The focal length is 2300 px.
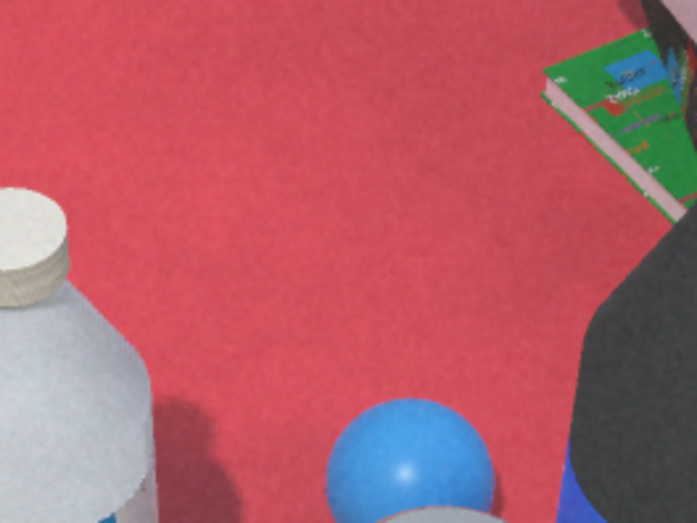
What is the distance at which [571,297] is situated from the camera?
873 mm

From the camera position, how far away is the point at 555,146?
93.4cm

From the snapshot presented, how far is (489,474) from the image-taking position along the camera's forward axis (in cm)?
75.8

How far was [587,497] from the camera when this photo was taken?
1.993 ft
